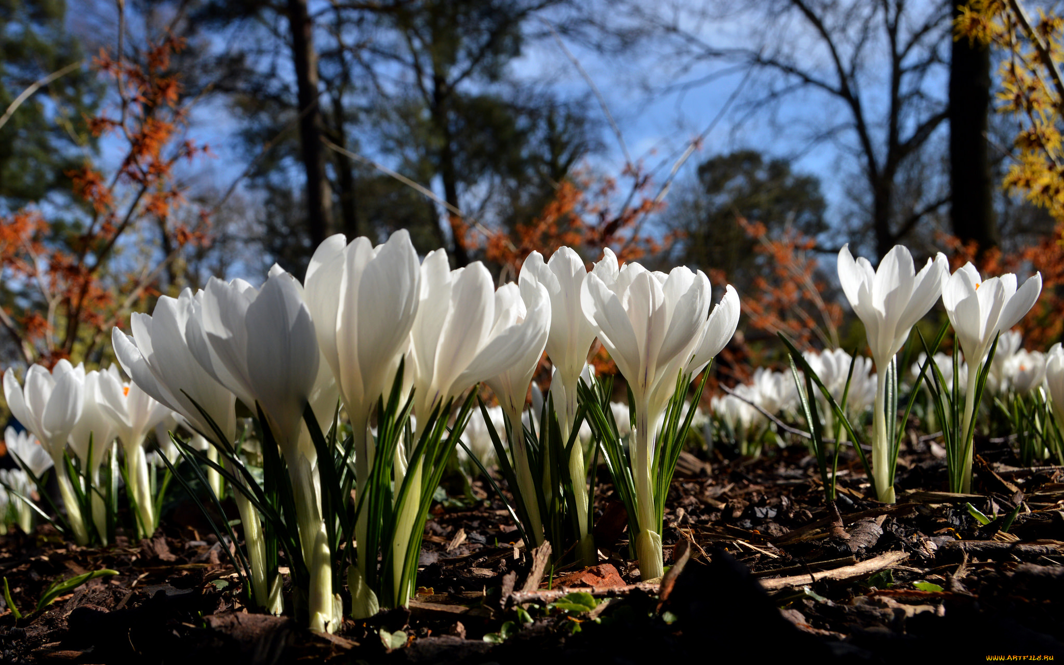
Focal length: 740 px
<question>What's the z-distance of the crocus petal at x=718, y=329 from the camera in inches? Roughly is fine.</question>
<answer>Around 9 in</answer>
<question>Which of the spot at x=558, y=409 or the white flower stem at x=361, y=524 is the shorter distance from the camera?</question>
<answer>The white flower stem at x=361, y=524</answer>
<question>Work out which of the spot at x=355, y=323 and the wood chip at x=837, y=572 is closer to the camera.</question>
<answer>The spot at x=355, y=323</answer>
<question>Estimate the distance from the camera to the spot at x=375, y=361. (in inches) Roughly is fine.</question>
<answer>Around 7 in</answer>
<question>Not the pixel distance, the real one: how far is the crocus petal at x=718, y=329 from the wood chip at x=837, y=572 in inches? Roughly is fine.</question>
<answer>Around 3 in</answer>
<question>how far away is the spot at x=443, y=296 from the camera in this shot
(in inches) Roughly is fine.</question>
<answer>Around 7 in</answer>
